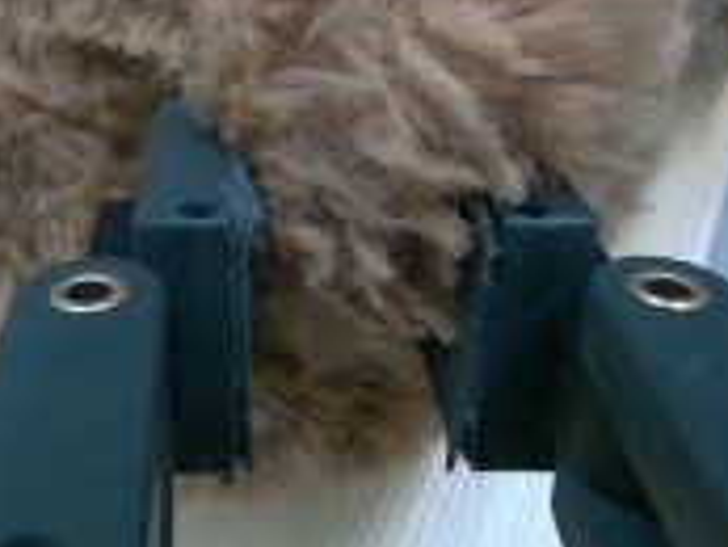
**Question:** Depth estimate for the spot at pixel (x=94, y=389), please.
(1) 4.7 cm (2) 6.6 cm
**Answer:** 2

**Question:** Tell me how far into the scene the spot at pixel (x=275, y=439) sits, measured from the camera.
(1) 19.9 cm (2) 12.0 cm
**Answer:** 2

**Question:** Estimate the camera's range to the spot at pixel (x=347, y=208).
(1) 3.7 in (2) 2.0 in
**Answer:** 1

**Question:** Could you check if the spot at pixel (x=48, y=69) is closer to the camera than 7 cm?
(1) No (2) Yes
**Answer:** 1

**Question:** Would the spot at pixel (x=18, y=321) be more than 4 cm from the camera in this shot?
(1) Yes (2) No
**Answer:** 1

